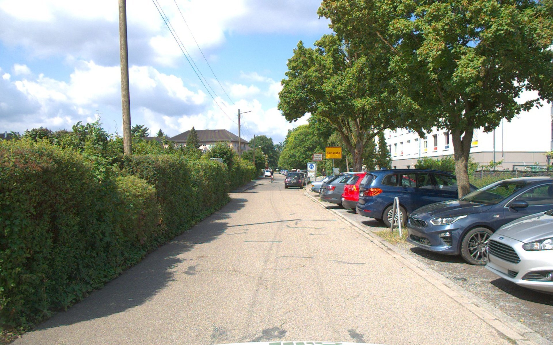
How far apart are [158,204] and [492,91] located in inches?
332

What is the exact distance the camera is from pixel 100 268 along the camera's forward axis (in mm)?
6312

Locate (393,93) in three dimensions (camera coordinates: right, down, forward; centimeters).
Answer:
(306, -198, 1261)

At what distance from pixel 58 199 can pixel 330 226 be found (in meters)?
9.18

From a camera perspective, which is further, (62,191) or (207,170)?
(207,170)

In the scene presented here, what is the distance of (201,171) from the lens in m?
15.0

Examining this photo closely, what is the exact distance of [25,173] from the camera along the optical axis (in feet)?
14.3

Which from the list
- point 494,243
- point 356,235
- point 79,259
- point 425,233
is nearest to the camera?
point 79,259

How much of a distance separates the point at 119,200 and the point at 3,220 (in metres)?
3.49

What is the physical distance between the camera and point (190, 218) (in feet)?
43.2

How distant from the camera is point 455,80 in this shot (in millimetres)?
8857

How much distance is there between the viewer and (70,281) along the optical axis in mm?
5573

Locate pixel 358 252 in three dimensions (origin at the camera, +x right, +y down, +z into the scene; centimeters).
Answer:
(149, 153, 896)

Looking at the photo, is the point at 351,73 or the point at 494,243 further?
the point at 351,73

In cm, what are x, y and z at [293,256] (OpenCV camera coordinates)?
(24, 152, 851)

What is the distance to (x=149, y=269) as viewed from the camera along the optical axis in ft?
24.0

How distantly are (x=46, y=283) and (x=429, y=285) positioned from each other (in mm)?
4762

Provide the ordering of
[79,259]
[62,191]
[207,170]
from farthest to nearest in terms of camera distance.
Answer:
[207,170] > [79,259] > [62,191]

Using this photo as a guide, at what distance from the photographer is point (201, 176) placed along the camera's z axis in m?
15.3

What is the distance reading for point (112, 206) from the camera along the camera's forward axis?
702 centimetres

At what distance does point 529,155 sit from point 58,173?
4235cm

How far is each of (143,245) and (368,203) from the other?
22.7 feet

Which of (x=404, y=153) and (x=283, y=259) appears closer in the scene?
(x=283, y=259)
